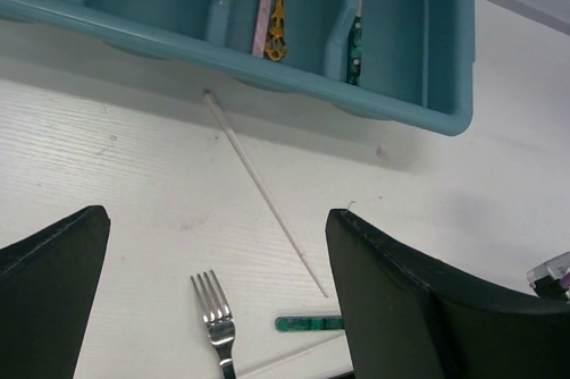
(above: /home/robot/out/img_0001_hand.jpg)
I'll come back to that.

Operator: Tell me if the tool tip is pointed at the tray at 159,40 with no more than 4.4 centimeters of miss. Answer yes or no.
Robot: no
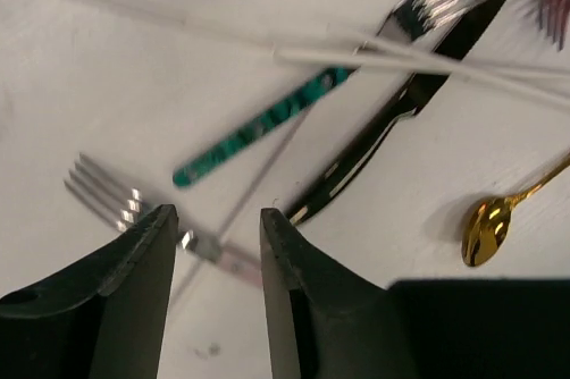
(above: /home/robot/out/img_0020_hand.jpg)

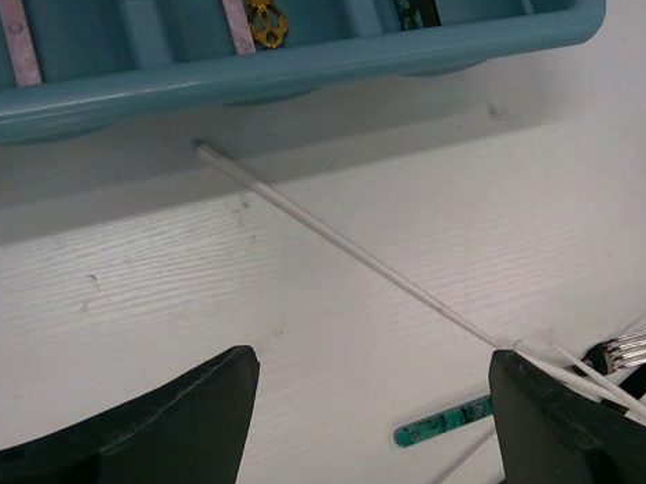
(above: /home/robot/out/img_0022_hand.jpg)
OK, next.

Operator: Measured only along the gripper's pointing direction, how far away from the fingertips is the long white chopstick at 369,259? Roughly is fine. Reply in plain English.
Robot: The approach depth from the fingertips to the long white chopstick at 369,259 is about 16 centimeters.
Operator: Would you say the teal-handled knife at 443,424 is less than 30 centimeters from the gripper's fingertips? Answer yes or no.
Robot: yes
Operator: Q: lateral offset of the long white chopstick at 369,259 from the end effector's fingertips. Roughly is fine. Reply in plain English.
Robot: To line the gripper up with the long white chopstick at 369,259, it needs to move 1 centimeter to the left.
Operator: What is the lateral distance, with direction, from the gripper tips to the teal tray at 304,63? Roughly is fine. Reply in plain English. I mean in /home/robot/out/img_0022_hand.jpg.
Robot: The lateral offset of the teal tray at 304,63 from the gripper fingertips is 4 centimeters to the left.
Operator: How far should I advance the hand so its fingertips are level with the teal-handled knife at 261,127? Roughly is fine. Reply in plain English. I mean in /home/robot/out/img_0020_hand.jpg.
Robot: Looking down the gripper's axis, the fingertips are behind the teal-handled knife at 261,127 by 9 centimeters.
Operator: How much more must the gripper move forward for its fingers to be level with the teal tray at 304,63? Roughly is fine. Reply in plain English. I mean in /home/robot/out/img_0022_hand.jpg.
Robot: The gripper's remaining advance to be level with the teal tray at 304,63 is 17 centimeters.
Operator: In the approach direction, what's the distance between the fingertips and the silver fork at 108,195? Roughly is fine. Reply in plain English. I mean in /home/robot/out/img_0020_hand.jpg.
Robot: Measured along the approach axis, the fingertips are short of the silver fork at 108,195 by 7 centimeters.
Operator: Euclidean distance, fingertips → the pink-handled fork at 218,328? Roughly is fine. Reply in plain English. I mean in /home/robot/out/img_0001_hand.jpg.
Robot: Straight-line range from the fingertips to the pink-handled fork at 218,328: 27 centimeters.
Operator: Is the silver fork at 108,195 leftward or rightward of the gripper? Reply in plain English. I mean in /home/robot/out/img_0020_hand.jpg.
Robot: Relative to the end effector, the silver fork at 108,195 falls on the left.
